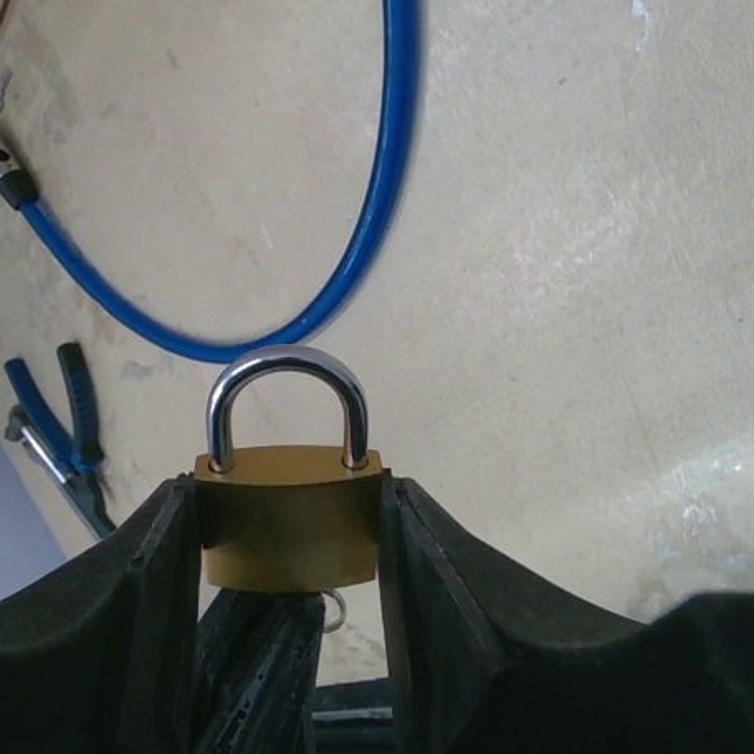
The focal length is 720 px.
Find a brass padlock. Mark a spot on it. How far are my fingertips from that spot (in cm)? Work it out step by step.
Where the fingertips would meet: pixel (292, 494), depth ≈ 14.8 cm
Brass padlock: pixel (286, 496), depth ≈ 14.5 cm
Forward = object depth - fingertip depth = 14.5 - 14.8 = -0.3 cm
Right of the fingertips ≈ -0.1 cm
Down from the fingertips ≈ 0.0 cm
Straight-line distance = √(forward² + right² + down²) = √((-0.3)² + (-0.1)² + 0.0²) = 0.3 cm
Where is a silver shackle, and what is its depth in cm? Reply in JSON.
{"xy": [276, 357], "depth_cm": 14.7}
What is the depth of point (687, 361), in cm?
26.8
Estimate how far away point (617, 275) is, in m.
0.274
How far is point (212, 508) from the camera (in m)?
0.148
